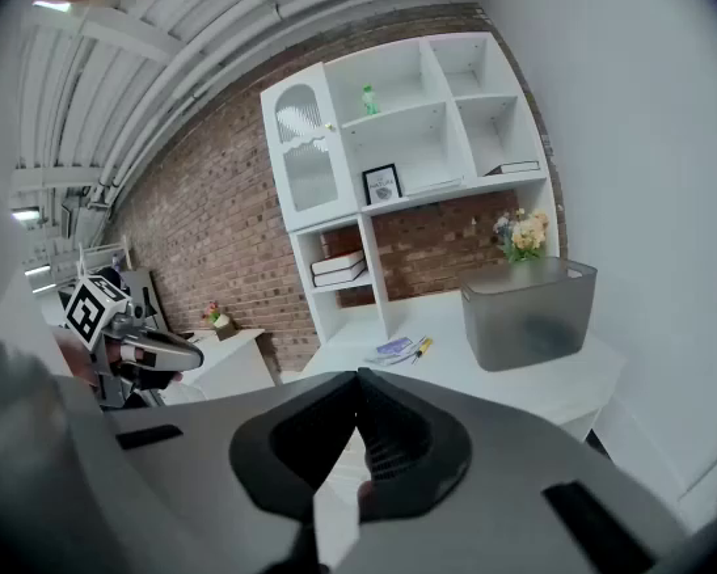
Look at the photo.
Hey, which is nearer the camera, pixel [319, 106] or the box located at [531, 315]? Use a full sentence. In the depth comparison of pixel [319, 106] and the box located at [531, 315], the closer one is the box located at [531, 315].
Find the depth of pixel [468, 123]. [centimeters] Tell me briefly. The depth of pixel [468, 123] is 64.5 cm.
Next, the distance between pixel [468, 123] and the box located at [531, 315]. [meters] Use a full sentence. The straight-line distance between pixel [468, 123] and the box located at [531, 315] is 0.829 m.
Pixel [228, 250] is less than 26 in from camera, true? no
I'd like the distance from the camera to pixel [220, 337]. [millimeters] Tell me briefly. From the lens, pixel [220, 337] is about 1183 mm away.
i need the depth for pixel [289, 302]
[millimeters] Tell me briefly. Pixel [289, 302] lies at roughly 1212 mm from the camera.
